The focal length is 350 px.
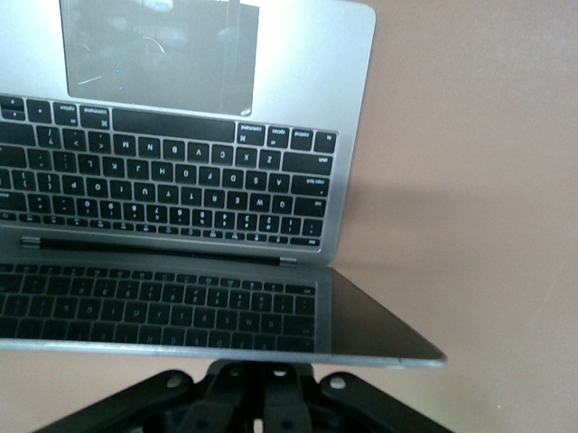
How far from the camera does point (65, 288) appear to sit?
0.654ft

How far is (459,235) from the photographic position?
32.6cm

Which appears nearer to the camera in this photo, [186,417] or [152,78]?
[186,417]

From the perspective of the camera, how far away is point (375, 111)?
0.283 m

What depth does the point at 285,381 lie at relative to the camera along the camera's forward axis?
0.368 feet

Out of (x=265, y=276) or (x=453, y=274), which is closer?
(x=265, y=276)

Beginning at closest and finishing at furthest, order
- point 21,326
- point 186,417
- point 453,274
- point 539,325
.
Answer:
point 186,417, point 21,326, point 453,274, point 539,325

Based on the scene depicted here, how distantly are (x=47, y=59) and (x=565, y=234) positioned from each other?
46.7cm

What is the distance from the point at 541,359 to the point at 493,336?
0.072m

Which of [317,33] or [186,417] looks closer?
[186,417]

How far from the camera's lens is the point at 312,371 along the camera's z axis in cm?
14.3

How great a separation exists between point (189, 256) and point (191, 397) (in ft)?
0.675

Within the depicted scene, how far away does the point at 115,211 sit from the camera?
290 millimetres

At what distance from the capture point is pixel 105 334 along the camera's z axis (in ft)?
0.476

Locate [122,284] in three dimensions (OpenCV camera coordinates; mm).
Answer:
(-104, 41, 213)

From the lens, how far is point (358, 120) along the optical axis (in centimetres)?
27.8

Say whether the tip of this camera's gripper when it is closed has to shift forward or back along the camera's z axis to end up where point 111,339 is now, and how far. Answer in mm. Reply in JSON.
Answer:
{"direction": "back", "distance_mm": 23}

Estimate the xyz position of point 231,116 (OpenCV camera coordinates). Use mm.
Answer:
(-46, -78, 270)

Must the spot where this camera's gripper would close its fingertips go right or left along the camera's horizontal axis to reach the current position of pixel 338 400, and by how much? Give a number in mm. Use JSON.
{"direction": "right", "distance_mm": 25}

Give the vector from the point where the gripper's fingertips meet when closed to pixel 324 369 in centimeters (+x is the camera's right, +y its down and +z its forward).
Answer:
(4.6, 10.1, 20.5)

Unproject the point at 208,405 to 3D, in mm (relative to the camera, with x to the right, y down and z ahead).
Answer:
(-23, 51, 95)

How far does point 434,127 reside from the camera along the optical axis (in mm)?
291

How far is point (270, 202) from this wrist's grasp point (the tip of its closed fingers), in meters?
0.152

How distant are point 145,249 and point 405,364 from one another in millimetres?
243

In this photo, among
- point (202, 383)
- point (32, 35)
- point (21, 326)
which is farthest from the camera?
point (32, 35)

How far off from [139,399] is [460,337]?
1.163 feet

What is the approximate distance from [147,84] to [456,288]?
1.088 ft
